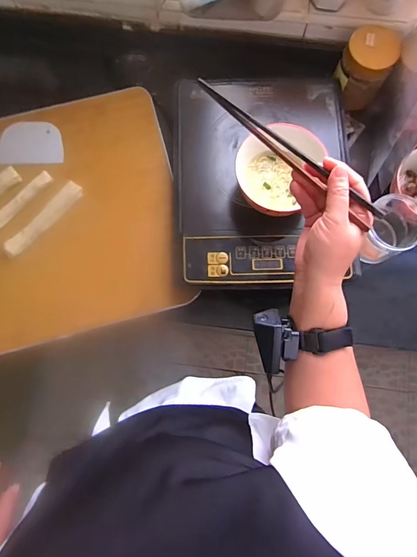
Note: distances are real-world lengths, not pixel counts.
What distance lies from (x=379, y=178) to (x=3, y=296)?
66.5 centimetres

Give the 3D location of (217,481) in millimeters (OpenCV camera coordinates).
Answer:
(6, 134, 240)

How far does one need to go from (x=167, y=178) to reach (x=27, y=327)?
13.27 inches

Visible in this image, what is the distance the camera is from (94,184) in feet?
1.99

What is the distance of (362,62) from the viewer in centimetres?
55.5

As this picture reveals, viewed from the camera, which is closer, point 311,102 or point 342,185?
point 342,185

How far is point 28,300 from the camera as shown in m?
0.60

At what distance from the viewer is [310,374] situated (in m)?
0.40

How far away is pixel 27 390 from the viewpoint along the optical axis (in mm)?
956

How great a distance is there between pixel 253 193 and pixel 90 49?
42.4 cm

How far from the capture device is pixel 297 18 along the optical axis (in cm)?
59.4

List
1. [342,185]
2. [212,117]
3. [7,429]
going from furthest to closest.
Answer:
[7,429] > [212,117] > [342,185]

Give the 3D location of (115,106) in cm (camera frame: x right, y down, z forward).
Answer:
(-16.0, -29.4, 62.4)

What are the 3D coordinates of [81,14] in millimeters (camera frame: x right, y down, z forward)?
(-223, -465, 639)

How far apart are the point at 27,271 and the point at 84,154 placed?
219mm

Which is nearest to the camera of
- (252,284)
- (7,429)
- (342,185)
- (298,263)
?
(342,185)

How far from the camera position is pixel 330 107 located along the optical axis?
0.59 metres

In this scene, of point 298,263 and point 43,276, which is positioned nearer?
point 298,263

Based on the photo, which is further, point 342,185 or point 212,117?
point 212,117

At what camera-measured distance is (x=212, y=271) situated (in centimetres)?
53.4

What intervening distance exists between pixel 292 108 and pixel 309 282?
0.36m

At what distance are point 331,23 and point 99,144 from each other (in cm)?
43.6

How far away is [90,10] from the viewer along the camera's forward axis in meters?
0.64
